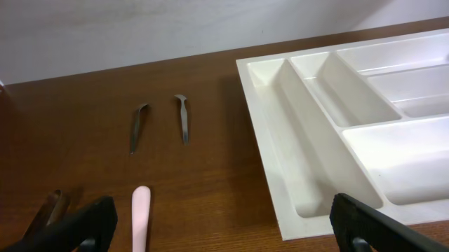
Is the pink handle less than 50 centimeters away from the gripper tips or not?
yes
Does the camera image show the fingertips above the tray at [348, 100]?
no
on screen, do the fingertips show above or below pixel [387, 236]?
above
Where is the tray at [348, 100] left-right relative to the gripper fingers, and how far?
right 19.3 centimeters
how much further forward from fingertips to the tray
26.8 centimeters
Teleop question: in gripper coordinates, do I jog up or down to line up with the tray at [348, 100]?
down
